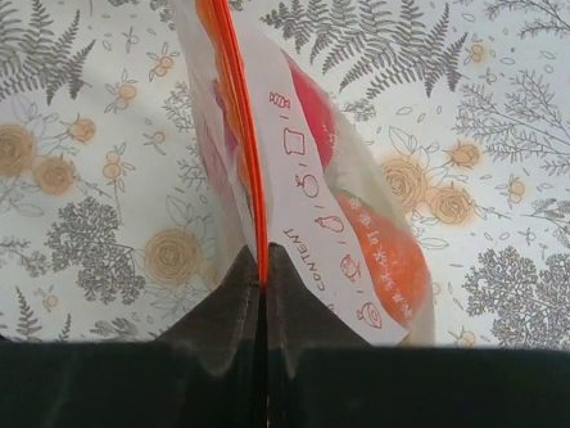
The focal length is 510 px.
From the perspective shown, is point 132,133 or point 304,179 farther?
point 132,133

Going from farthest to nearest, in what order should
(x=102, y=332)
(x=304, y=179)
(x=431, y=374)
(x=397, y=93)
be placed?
(x=397, y=93) > (x=102, y=332) > (x=304, y=179) > (x=431, y=374)

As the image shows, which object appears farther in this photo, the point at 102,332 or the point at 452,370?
the point at 102,332

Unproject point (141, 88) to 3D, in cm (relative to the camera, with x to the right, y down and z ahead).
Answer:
(-10.8, -9.5, 37.3)

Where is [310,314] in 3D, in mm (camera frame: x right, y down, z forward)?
(5, 18, 93)

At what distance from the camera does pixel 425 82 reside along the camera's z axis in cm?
38.0

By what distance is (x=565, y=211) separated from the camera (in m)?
0.375

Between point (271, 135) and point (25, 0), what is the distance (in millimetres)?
338

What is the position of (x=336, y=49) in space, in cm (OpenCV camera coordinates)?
(4.0, -12.5, 38.1)

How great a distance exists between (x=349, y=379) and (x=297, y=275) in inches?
3.29

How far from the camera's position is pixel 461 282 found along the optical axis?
1.206ft

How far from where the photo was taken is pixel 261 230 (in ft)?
0.409

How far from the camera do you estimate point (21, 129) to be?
14.44 inches

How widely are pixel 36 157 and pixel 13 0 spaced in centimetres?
12.7

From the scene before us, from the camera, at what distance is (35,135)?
367 millimetres

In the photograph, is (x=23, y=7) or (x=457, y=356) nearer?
(x=457, y=356)

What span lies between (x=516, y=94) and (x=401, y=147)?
0.099 m

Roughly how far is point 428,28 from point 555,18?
3.95 inches

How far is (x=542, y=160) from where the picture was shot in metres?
0.378

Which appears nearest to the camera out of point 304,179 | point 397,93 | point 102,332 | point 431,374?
point 431,374

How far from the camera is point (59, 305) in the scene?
35.7cm

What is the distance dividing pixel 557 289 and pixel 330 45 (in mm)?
244

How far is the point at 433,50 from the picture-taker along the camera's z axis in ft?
1.257
